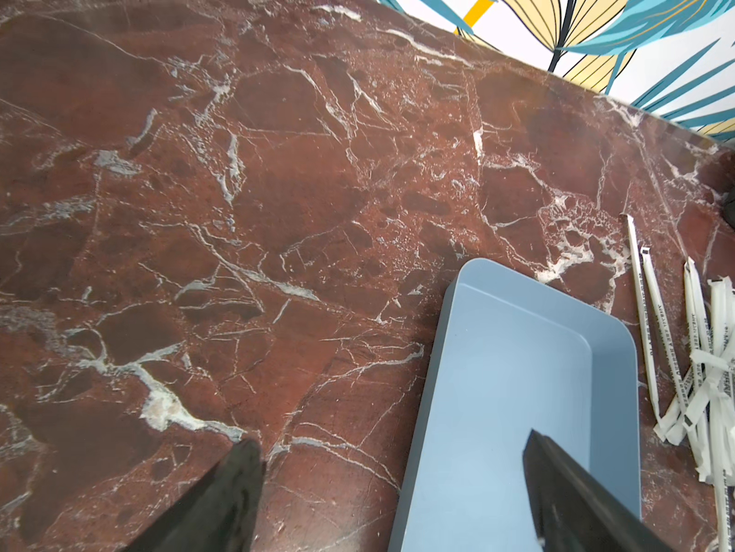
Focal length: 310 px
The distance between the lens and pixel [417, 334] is 26 centimetres.
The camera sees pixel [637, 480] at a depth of 23 centimetres.
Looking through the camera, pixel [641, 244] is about 36 centimetres away.
